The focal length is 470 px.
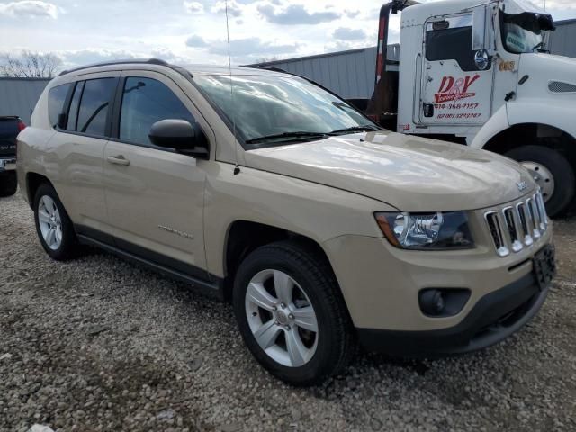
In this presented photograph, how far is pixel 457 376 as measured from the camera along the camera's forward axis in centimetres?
262

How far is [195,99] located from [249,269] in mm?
1171

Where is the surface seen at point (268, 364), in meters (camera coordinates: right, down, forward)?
(-0.11, 0.84, 2.63)

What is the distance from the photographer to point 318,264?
2.33 meters

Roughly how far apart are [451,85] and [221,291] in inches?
188

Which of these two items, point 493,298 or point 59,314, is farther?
point 59,314

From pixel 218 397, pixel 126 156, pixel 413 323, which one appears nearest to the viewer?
pixel 413 323

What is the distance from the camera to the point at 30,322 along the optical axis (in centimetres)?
343

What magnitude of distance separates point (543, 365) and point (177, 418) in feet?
6.76

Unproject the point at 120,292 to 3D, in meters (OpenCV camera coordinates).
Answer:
(-1.40, 0.63, 3.89)

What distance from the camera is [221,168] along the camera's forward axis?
276 centimetres

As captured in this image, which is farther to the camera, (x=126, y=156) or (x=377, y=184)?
(x=126, y=156)

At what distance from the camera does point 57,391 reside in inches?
103

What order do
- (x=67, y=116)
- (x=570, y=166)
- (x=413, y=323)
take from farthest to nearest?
(x=570, y=166), (x=67, y=116), (x=413, y=323)

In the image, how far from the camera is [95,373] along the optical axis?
276 cm

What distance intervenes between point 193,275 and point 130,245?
763mm

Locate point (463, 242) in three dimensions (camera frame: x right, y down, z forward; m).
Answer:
(0.81, 0.12, 2.15)

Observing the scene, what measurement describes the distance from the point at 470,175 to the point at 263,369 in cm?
158

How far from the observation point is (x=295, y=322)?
2496 mm

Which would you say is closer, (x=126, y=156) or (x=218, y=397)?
(x=218, y=397)

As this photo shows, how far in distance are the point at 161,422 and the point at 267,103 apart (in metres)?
2.05

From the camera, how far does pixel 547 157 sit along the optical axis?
216 inches

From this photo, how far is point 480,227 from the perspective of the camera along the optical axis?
2.15m
